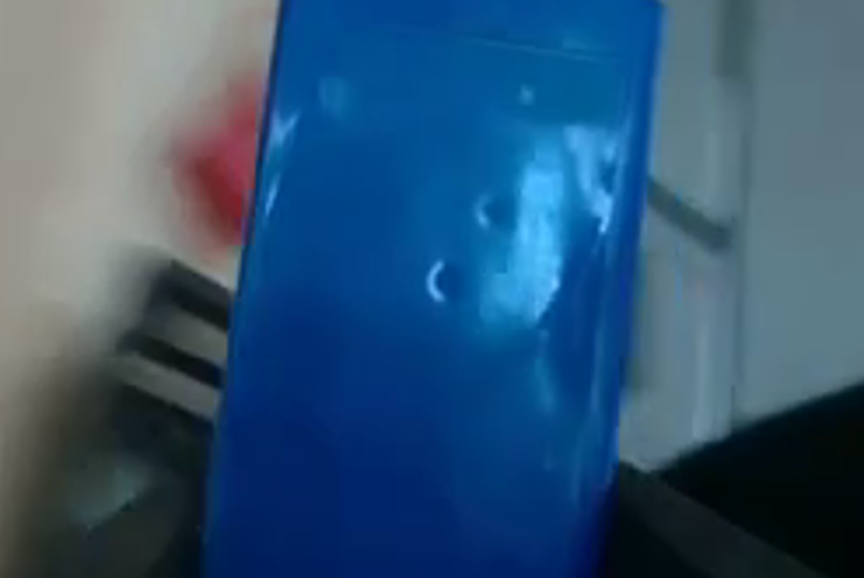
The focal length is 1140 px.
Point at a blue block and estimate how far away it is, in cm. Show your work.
Location: (442, 243)
Edges: (239, 290), (627, 344)
Apparent size = sqrt((627 - 239)**2 + (344 - 290)**2) = 392 px
Actual size ~ 3.5 cm
Depth = focal length * actual size / apparent size = 1140 * 3.5 / 392 = 10.2 cm
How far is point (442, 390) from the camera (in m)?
0.100
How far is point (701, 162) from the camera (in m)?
1.967
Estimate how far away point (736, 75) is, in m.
2.088
